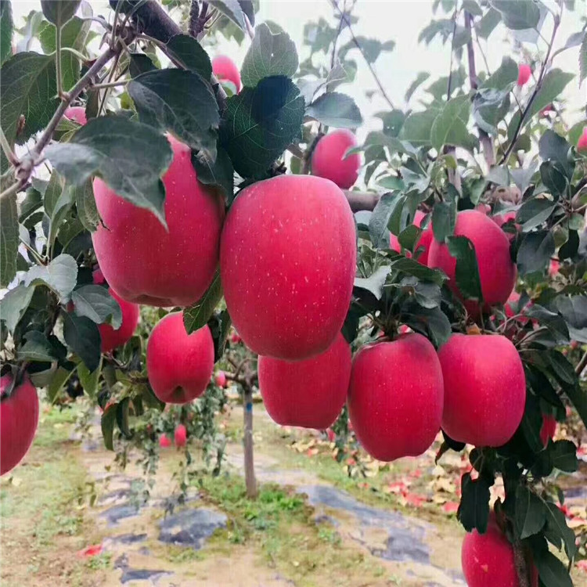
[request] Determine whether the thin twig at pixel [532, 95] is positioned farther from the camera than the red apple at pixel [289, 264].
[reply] Yes.
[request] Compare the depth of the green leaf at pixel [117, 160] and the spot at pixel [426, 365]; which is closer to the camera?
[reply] Comparing the green leaf at pixel [117, 160] with the spot at pixel [426, 365], the nearer to the camera is the green leaf at pixel [117, 160].
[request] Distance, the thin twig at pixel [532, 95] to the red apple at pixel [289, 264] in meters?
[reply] distance from the thin twig at pixel [532, 95] to the red apple at pixel [289, 264] is roughly 0.479 m
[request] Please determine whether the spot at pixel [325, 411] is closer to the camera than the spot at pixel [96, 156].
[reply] No.
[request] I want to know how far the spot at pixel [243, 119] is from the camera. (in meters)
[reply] The spot at pixel [243, 119] has a depth from the camera of 0.515 m.
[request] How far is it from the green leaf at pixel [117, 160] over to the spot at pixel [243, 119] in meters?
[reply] The straight-line distance between the green leaf at pixel [117, 160] and the spot at pixel [243, 119] is 0.108 m.
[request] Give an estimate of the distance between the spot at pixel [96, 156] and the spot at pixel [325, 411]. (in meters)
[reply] The distance separating the spot at pixel [96, 156] and the spot at pixel [325, 411] is roughly 0.341 m.
